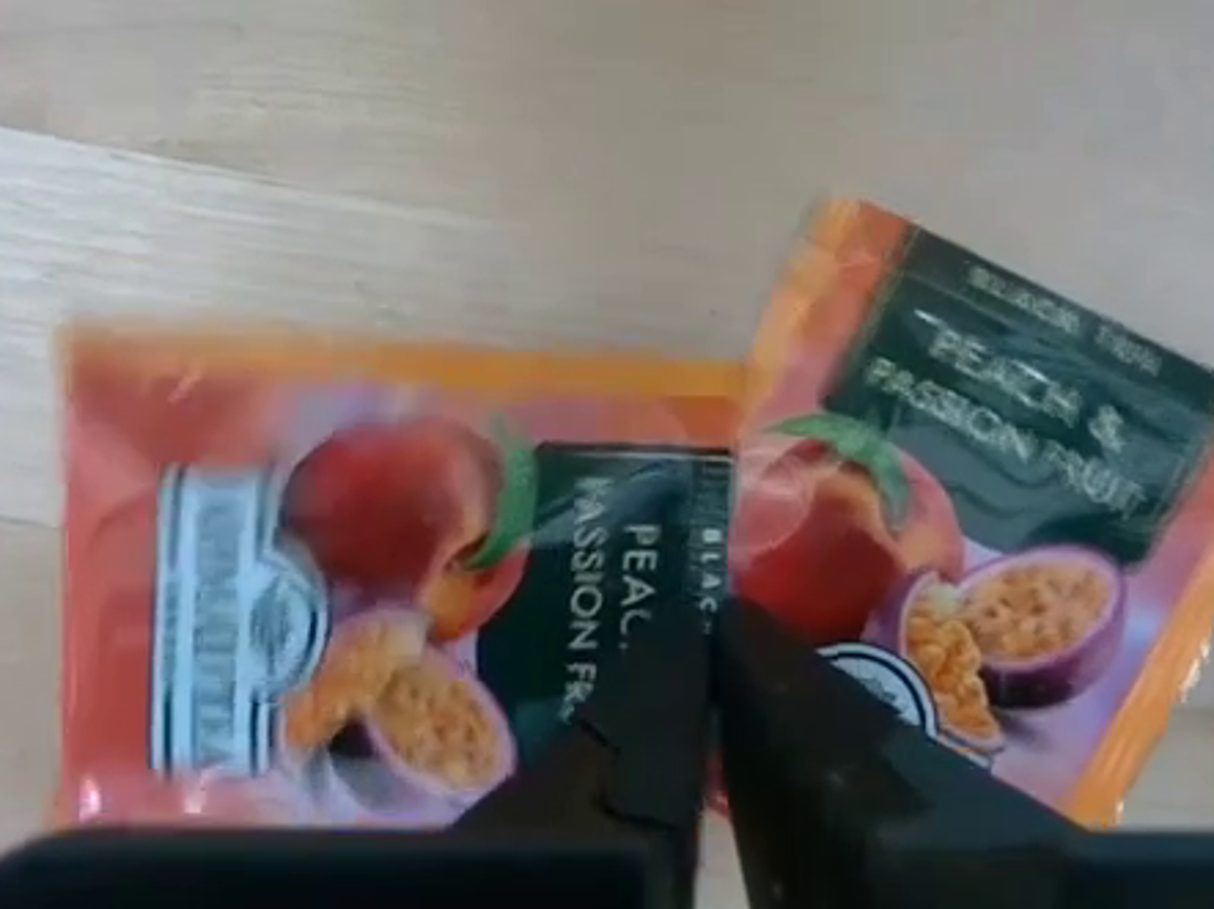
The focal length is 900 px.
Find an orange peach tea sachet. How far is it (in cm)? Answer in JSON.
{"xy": [1020, 484], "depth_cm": 9.7}
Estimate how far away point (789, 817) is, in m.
0.072
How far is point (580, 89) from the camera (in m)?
0.096
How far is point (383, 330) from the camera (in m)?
0.100
